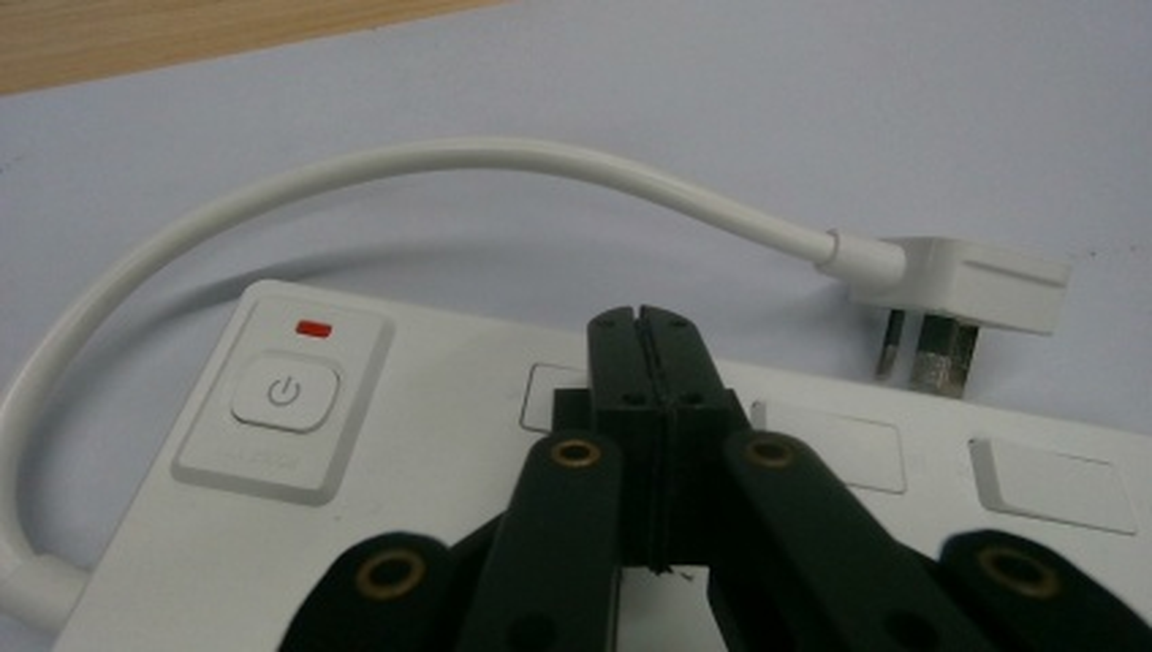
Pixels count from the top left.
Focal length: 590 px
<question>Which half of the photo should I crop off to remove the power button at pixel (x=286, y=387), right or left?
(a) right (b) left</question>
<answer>b</answer>
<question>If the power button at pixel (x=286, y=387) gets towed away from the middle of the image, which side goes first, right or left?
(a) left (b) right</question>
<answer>a</answer>
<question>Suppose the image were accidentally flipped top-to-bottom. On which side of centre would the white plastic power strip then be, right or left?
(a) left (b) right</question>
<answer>a</answer>
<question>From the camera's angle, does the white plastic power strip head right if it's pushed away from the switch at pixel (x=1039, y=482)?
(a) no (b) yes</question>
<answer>a</answer>
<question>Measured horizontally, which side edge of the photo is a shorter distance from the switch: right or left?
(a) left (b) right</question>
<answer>b</answer>
